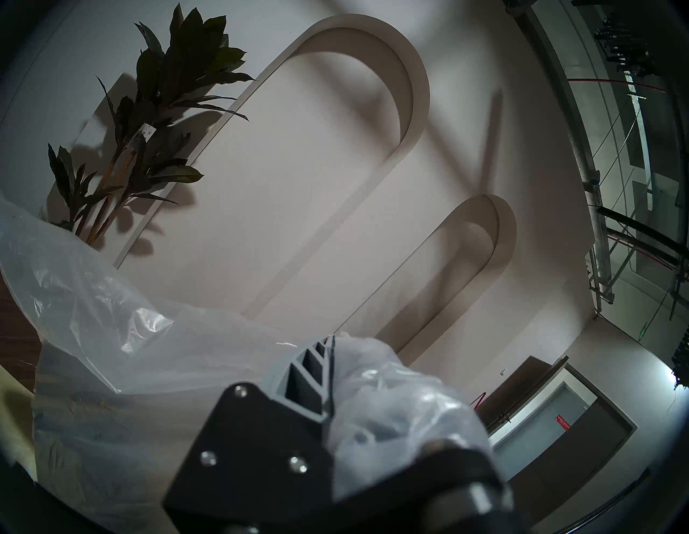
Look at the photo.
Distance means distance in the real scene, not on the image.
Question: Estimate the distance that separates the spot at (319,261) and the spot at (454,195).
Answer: Approximately 93cm

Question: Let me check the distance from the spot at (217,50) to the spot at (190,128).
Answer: Approximately 42cm

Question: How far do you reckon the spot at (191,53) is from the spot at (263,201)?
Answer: Approximately 82cm

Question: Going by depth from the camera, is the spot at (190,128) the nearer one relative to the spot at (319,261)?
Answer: Yes

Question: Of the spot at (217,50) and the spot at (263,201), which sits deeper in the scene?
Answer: The spot at (263,201)

